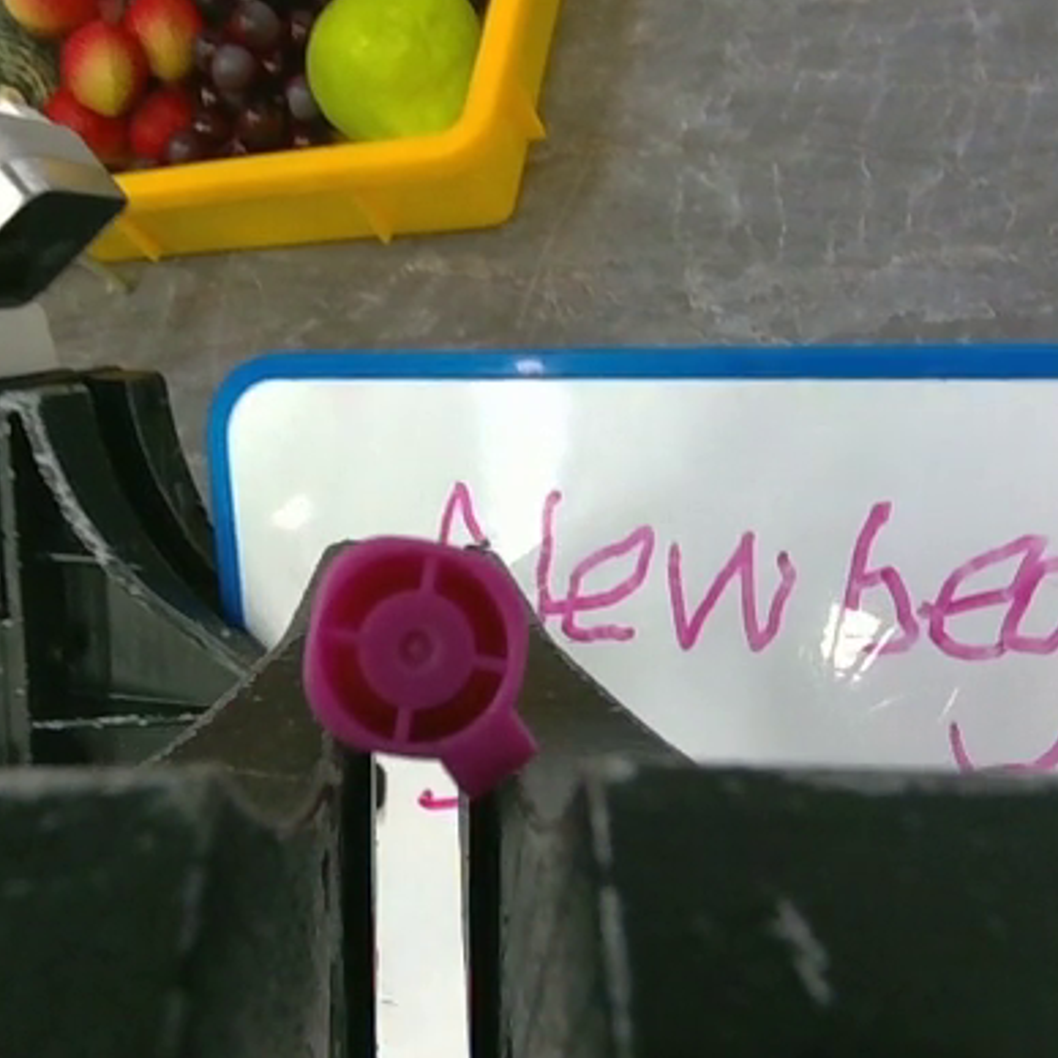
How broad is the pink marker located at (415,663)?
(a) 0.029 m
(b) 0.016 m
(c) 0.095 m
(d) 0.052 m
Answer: b
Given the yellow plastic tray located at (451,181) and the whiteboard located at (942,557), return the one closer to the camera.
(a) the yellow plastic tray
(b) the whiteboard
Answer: b
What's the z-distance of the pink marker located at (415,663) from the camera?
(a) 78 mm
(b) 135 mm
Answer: a
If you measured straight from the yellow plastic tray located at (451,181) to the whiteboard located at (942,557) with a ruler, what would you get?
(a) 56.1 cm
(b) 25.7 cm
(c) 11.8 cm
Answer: b
